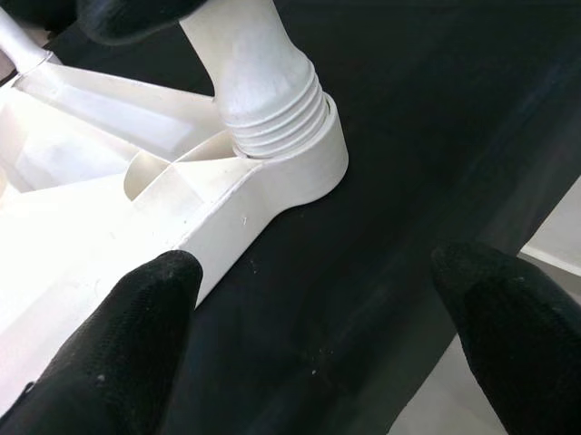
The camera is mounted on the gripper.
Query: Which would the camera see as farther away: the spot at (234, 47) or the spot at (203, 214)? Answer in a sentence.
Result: Out of the spot at (234, 47) and the spot at (203, 214), the one further from the camera is the spot at (203, 214).
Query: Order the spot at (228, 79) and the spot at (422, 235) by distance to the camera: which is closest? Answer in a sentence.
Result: Of the spot at (228, 79) and the spot at (422, 235), the lower depth value goes to the spot at (228, 79).
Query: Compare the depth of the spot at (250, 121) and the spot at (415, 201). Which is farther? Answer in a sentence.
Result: Comparing the spot at (250, 121) with the spot at (415, 201), the object at greater depth is the spot at (415, 201).
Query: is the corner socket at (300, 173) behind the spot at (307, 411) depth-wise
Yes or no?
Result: yes
